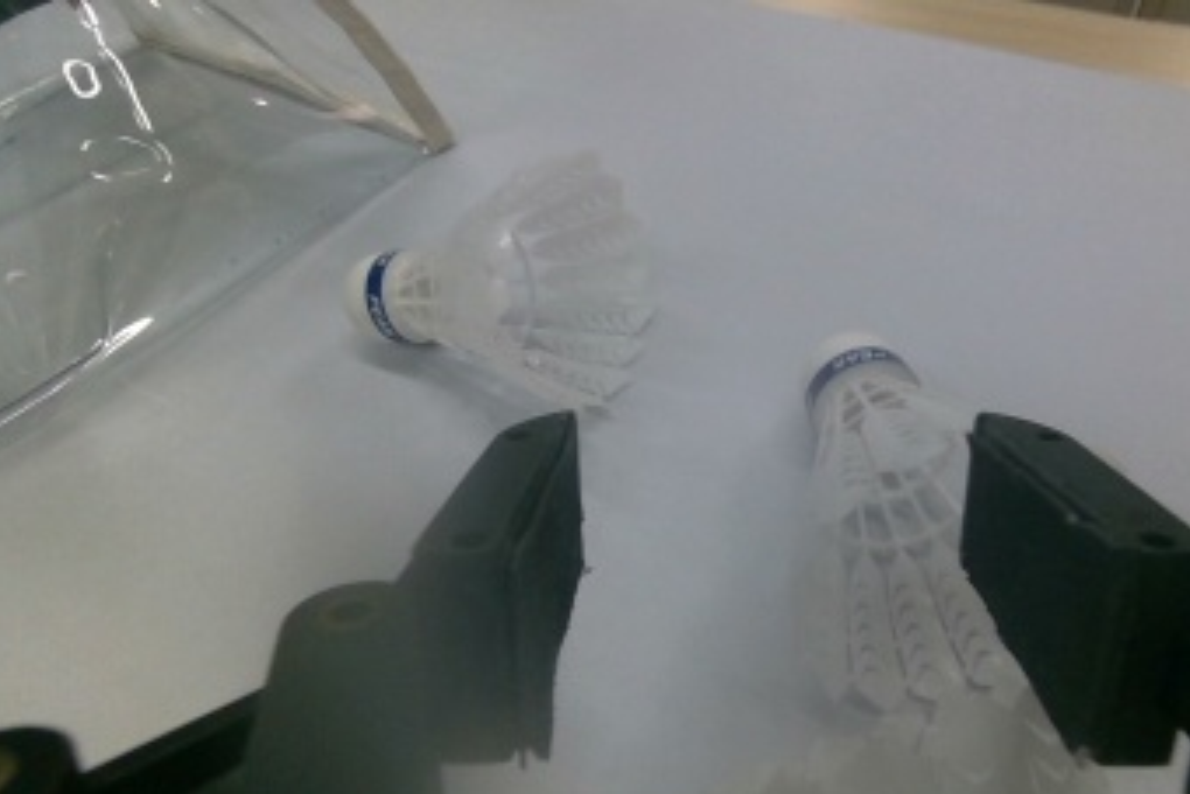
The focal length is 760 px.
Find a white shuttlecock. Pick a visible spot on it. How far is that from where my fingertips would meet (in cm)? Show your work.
Where the fingertips would meet: at (766, 463), depth ≈ 11.2 cm
White shuttlecock: at (530, 299), depth ≈ 21.6 cm
Ahead = object depth - fingertip depth = 21.6 - 11.2 = 10.4 cm
Right of the fingertips ≈ -5.9 cm
Down from the fingertips ≈ -4.1 cm
Total distance = √(ahead² + right² + down²) = √(10.4² + (-5.9)² + (-4.1)²) = 12.6 cm
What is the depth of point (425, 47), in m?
0.341
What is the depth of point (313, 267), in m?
0.243
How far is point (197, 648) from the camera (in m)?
0.162
